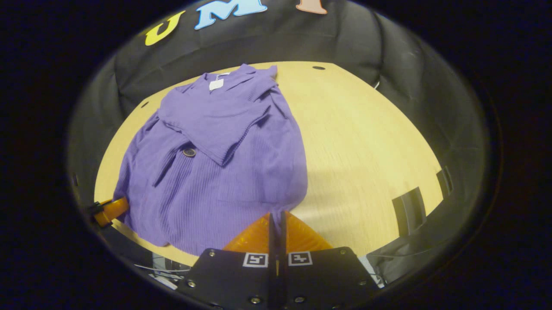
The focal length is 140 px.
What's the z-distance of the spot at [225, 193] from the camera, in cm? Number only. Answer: 14
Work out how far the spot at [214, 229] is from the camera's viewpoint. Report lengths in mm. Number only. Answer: 115
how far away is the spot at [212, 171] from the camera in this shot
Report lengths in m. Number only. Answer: 0.16
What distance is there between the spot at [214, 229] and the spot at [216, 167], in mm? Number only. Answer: 85
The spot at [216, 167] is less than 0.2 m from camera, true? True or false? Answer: True.
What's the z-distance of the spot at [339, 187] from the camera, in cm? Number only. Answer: 15
